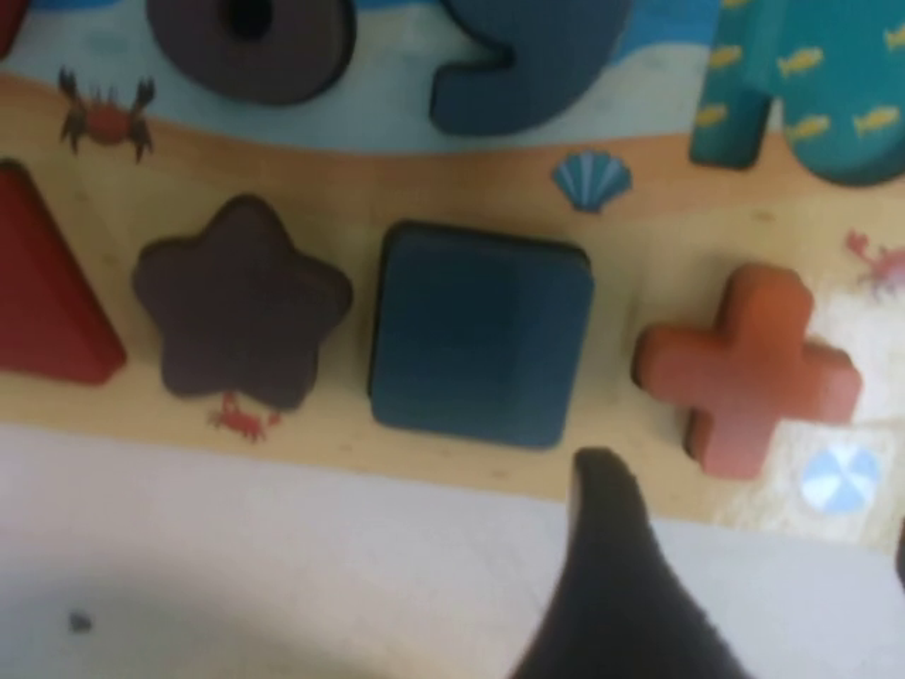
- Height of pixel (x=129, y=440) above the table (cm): 0.0
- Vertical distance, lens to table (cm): 13.6
